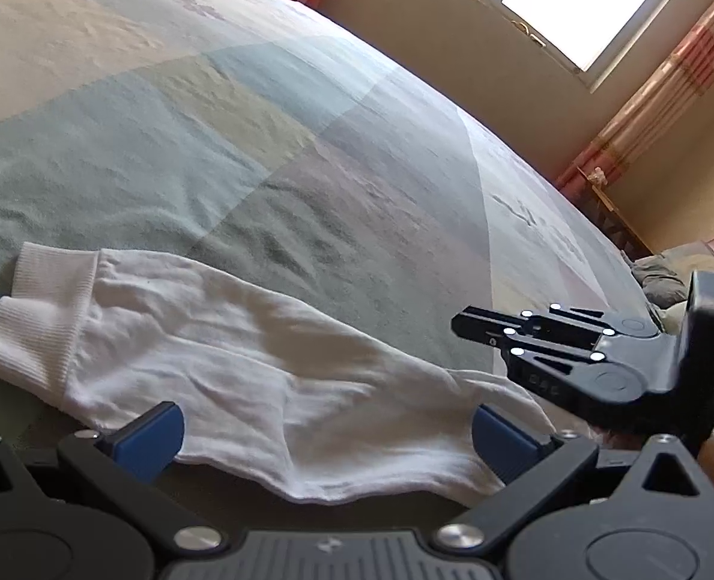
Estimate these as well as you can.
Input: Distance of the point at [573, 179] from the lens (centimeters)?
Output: Roughly 215.7 centimeters
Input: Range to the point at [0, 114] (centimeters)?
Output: Roughly 21.7 centimeters
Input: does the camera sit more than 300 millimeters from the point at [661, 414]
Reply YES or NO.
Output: NO
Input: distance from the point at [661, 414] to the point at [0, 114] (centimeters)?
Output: Roughly 45.5 centimeters
